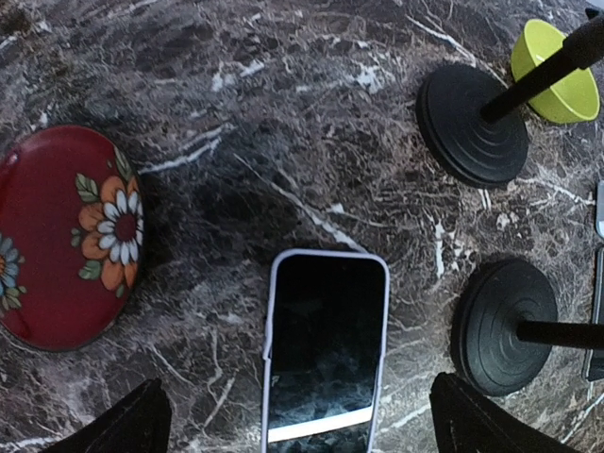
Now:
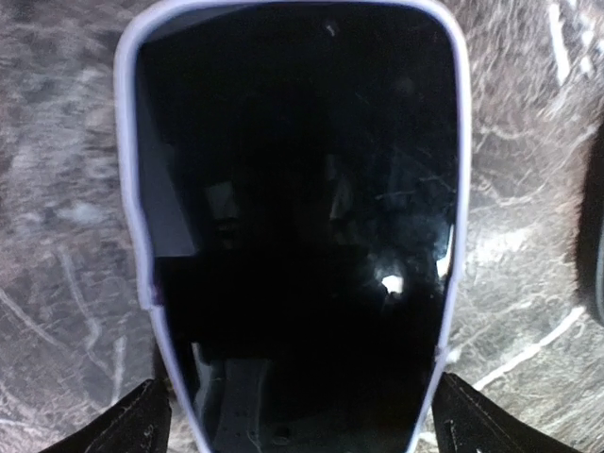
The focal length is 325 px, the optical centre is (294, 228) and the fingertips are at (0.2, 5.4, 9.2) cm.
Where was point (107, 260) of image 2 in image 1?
[239, 340]
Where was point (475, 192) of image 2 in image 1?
[392, 325]
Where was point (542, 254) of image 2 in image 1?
[429, 352]
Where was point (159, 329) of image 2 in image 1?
[267, 370]
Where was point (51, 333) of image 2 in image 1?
[186, 374]
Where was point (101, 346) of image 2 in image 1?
[219, 383]
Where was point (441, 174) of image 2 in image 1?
[378, 318]
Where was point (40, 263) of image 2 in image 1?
[198, 337]
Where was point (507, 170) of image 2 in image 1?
[408, 316]
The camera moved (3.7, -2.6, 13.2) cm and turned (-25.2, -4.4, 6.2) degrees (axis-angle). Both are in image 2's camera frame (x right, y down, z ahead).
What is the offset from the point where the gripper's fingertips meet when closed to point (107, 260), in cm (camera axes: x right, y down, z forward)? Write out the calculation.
Match in image 1: (239, 340)
Lens distortion: too large to triangulate
Estimated depth: about 8.1 cm
Right of the camera: about -5.3 cm
Down from the camera: about 0.9 cm
Offset = (right, down, depth) - fingertips = (-5.3, 0.9, 8.1) - (0.2, 5.4, 9.2) = (-5.5, -4.5, -1.1) cm
Would the fingertips close on that exact spot? no
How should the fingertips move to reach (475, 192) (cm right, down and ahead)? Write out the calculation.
Match in image 1: (392, 325)
Lens distortion: too large to triangulate
Estimated depth: about 7.8 cm
Right of the camera: about 4.9 cm
Down from the camera: about -1.0 cm
Offset = (right, down, depth) - fingertips = (4.9, -1.0, 7.8) - (0.2, 5.4, 9.2) = (4.7, -6.4, -1.4) cm
Would the fingertips close on that exact spot? no
